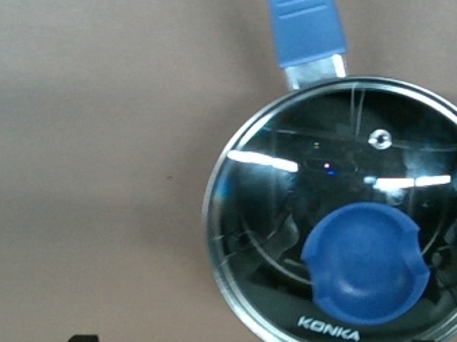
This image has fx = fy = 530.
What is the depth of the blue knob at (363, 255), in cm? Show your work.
Real span ~ 6.1 cm
Endpoints: (350, 205), (382, 324)
Span in pixels = sqrt((382 - 350)**2 + (324 - 205)**2) = 123 px
Distance = focal length * real span / span in pixels = 530 * 6.1 / 123 = 26.3 cm
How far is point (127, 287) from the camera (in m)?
0.398
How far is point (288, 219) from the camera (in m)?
0.305
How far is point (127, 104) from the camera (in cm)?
36.9
